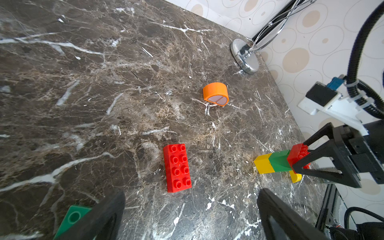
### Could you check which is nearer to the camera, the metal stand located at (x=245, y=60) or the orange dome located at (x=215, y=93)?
The orange dome.

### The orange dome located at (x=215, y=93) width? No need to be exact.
58 millimetres.

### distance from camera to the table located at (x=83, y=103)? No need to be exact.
180 millimetres.

